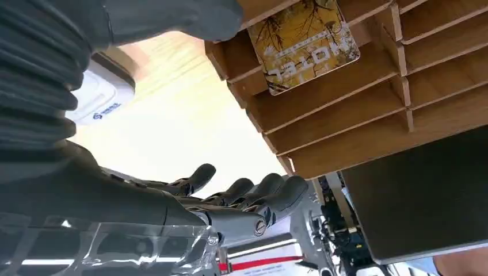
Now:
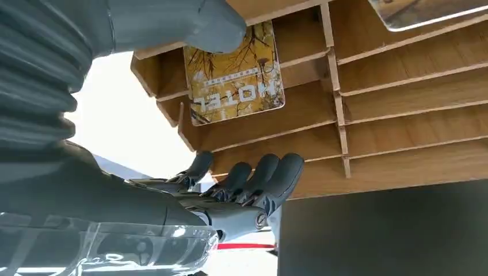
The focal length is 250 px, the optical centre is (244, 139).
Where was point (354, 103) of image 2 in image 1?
[411, 54]
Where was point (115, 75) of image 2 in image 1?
[157, 85]
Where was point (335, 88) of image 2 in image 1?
[397, 38]
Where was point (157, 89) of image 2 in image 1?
[227, 72]
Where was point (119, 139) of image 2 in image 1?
[154, 155]
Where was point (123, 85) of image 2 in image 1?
[163, 94]
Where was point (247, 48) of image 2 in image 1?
[312, 16]
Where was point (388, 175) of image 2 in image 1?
[450, 121]
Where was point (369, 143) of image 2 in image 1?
[428, 91]
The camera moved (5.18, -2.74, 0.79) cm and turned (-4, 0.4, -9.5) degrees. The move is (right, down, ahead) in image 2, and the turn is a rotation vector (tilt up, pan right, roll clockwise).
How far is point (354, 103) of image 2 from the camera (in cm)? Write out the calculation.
In image 1: (411, 54)
Lens distortion: small
With the camera's turn undone = (411, 54) rotated by (4, -0.4, 9.5) degrees = (426, 64)
Shift in x = 426 - 354 = 72 px
Pixels from centre = 426 - 244 = 182 px
Depth = (focal length × move right - pixels from centre × move ahead) / shift = (250 × 5.18 - 182 × 0.79) / 72 = (1295 - 143.78) / 72 = 1151.22 / 72 = 16.0 cm
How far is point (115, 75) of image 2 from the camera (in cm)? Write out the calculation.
In image 1: (157, 85)
Lens distortion: small
With the camera's turn undone = (157, 85) rotated by (4, -0.4, 9.5) degrees = (165, 52)
Shift in x = 165 - 115 = 50 px
Pixels from centre = 165 - 244 = -79 px
Depth = (focal length × move right - pixels from centre × move ahead) / shift = (250 × 5.18 - (-79) × 0.79) / 50 = (1295 - (-62.41)) / 50 = 1357.41 / 50 = 27.1 cm
